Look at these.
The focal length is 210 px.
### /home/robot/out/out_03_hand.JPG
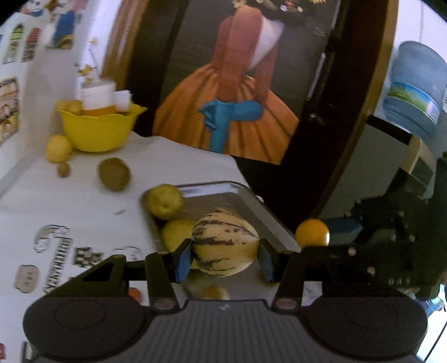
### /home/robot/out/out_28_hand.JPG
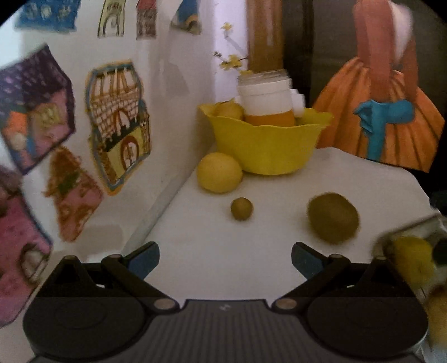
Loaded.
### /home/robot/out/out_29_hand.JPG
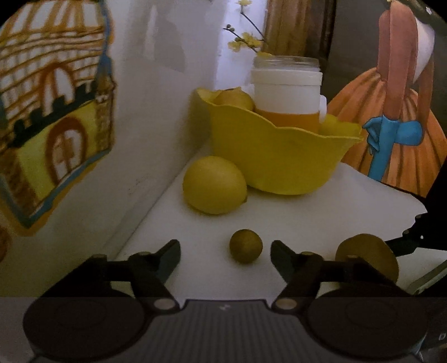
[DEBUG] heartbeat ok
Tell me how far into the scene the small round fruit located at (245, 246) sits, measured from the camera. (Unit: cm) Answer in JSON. {"answer_cm": 15.3}
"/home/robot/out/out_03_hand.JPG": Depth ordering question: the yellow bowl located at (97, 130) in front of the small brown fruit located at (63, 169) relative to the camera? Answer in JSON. {"answer": false}
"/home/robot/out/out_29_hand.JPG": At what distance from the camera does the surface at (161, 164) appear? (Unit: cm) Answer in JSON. {"answer_cm": 19.0}
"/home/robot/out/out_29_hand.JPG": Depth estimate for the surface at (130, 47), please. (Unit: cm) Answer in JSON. {"answer_cm": 9.4}
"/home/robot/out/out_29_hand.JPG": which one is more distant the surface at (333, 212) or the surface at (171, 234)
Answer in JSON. {"answer": "surface at (333, 212)"}
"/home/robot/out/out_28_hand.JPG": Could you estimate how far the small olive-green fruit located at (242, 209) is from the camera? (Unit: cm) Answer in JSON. {"answer_cm": 23.7}
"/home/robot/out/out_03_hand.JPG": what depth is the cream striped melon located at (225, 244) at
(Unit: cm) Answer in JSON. {"answer_cm": 13.8}
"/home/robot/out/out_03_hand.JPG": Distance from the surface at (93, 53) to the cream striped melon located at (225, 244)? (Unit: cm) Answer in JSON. {"answer_cm": 56.8}
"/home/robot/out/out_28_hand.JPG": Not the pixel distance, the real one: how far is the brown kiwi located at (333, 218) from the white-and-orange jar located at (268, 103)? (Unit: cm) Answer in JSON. {"answer_cm": 17.9}
